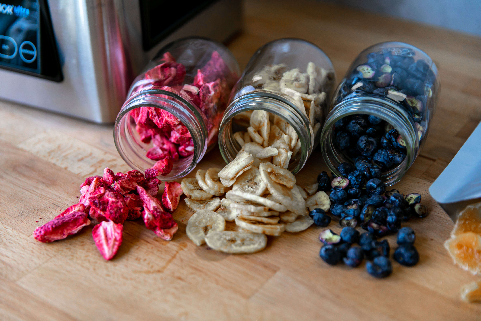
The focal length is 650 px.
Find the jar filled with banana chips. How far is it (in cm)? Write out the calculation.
Pixel: (278, 105)
Edges: (252, 156), (311, 43)
Apparent size = √((311 - 252)² + (156 - 43)²) = 127 px
True size ≈ 9.2 cm
Depth = focal length × true size / apparent size = 650 × 9.2 / 127 = 47.1 cm
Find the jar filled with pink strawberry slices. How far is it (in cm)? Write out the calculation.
Pixel: (176, 107)
Edges: (138, 169), (216, 42)
Apparent size = √((216 - 138)² + (169 - 42)²) = 149 px
True size ≈ 11.0 cm
Depth = focal length × true size / apparent size = 650 × 11.0 / 149 = 48.0 cm
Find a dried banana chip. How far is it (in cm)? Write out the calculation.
Pixel: (236, 242)
Edges: (205, 240), (266, 243)
Apparent size = √((266 - 205)² + (243 - 240)²) = 61 px
True size ≈ 3.9 cm
Depth = focal length × true size / apparent size = 650 × 3.9 / 61 = 41.6 cm
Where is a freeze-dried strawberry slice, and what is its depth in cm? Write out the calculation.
Pixel: (61, 227)
Edges: (33, 238), (87, 217)
Apparent size = √((87 - 33)² + (238 - 217)²) = 58 px
True size ≈ 3.7 cm
Depth = focal length × true size / apparent size = 650 × 3.7 / 58 = 41.5 cm
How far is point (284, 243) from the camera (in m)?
0.422
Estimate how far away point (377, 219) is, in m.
0.425
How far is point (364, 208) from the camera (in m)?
0.428
